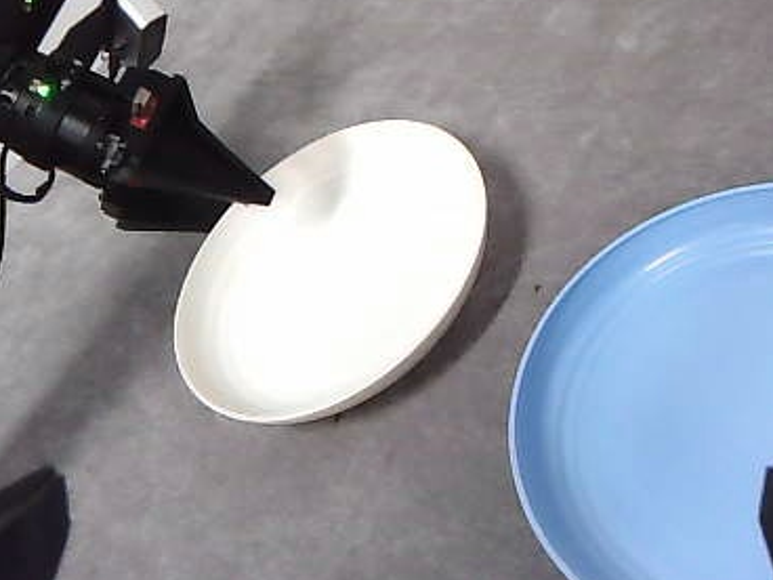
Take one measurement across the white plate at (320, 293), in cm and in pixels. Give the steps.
Real size ≈ 19.1 cm
Edge pixels: (207, 401), (462, 146)
Apparent size = √((462 - 207)² + (401 - 146)²) = 361 px
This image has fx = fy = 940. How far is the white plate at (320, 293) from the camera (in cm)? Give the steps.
Distance from the camera = focal length · real size / apparent size = 940 · 19.1 / 361 = 49.7 cm
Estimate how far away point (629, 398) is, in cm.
40.1
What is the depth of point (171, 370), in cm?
57.0
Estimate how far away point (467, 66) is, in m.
0.601
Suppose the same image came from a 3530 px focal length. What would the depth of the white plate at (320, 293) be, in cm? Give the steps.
Distance from the camera = focal length · real size / apparent size = 3530 · 19.1 / 361 = 186.8 cm
